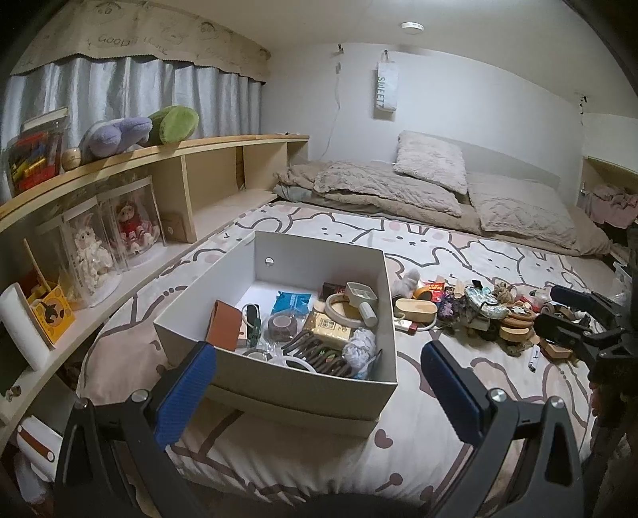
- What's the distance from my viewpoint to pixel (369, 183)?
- Around 989 mm
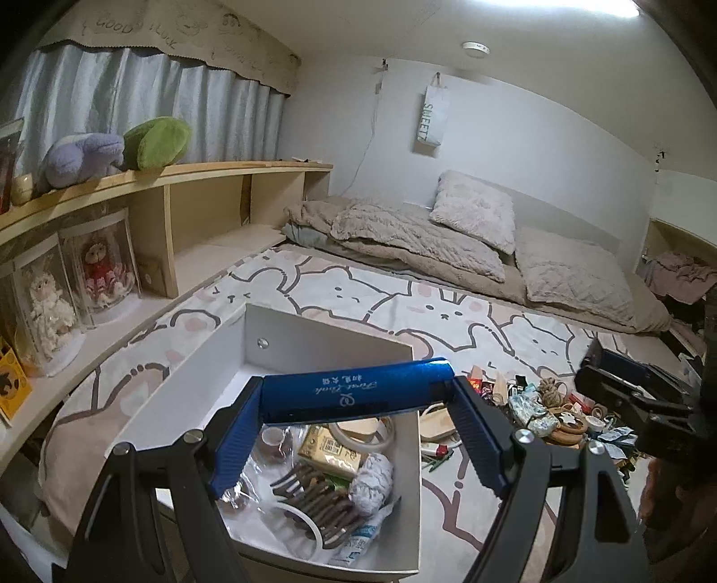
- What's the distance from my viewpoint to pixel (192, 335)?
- Around 448 mm
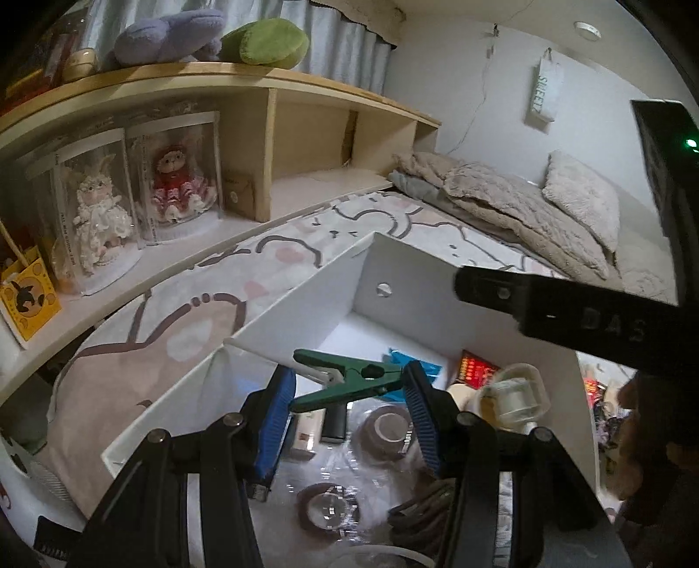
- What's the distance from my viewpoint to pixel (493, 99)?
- Around 818 mm
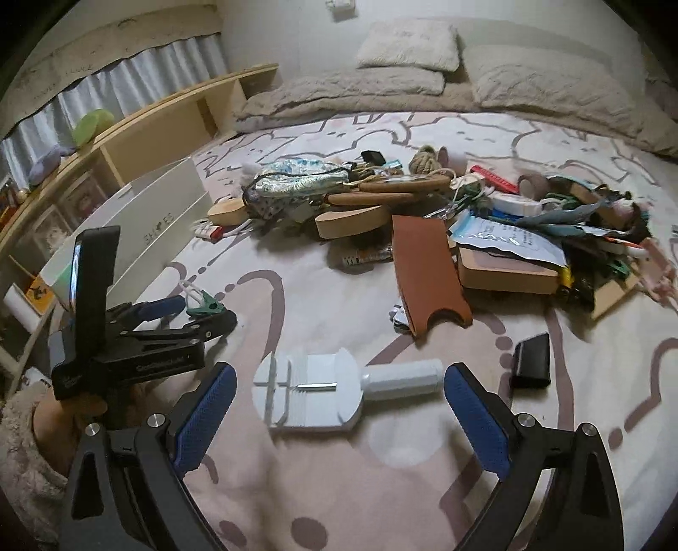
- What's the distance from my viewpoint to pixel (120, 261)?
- Around 257 mm
